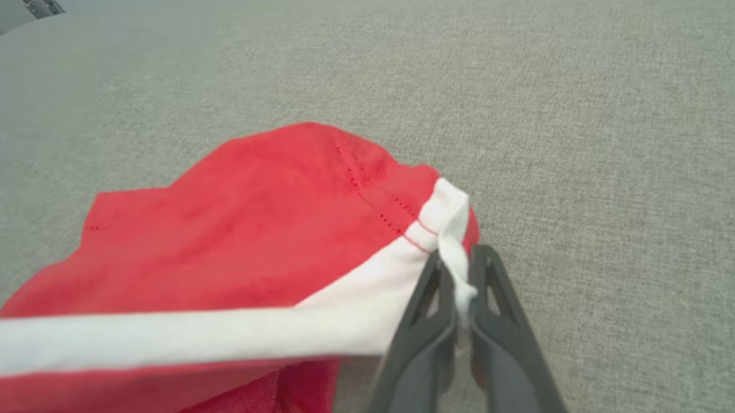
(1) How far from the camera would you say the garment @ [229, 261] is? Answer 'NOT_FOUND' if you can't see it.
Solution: About 16.1 centimeters
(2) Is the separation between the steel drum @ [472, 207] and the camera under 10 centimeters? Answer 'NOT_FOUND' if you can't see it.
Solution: NOT_FOUND
